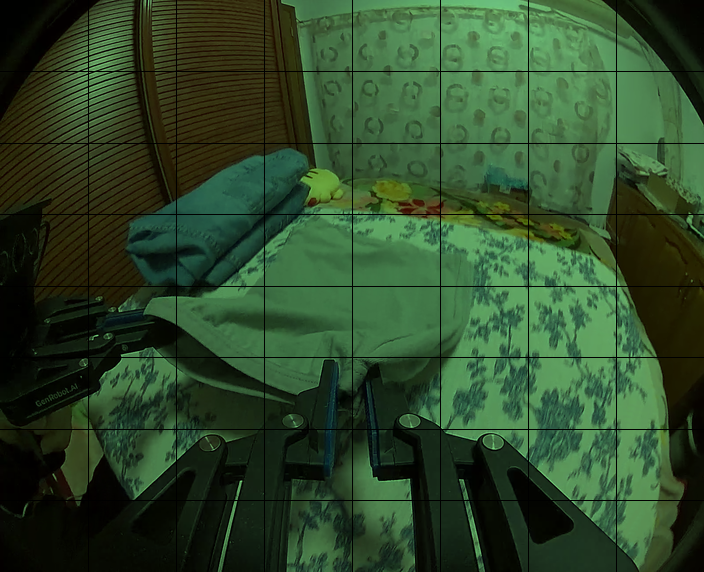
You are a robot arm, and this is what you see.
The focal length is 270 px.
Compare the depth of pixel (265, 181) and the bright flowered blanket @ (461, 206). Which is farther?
I'd go with the bright flowered blanket @ (461, 206).

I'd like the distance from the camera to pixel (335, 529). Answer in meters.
It's about 0.116m away.

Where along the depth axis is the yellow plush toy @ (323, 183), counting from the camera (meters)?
Depth: 1.130m.

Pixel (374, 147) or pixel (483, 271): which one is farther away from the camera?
pixel (374, 147)

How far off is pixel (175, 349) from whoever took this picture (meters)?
Looks like 0.160m.

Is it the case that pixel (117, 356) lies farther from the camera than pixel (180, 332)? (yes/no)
No.

